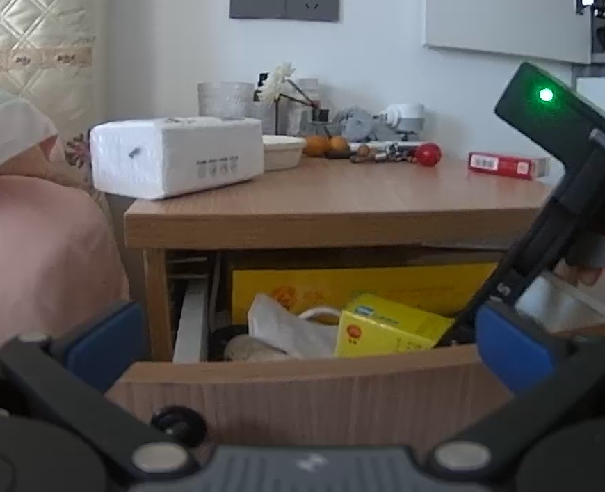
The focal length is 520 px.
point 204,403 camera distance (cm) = 20.1
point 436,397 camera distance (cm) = 21.6
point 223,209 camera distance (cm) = 36.4
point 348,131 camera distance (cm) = 73.1
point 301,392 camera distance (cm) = 20.6
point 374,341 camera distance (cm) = 34.9
